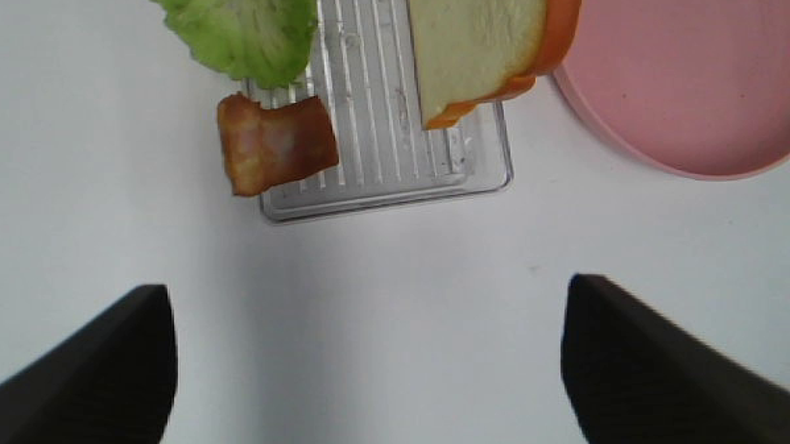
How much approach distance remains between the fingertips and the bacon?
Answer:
9.3 inches in the pointing direction.
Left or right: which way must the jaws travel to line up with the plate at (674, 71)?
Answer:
Going by the photo, right.
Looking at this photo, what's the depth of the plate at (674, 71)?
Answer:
Maybe 16.5 inches.
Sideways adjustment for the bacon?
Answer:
Roughly 1.8 inches left.
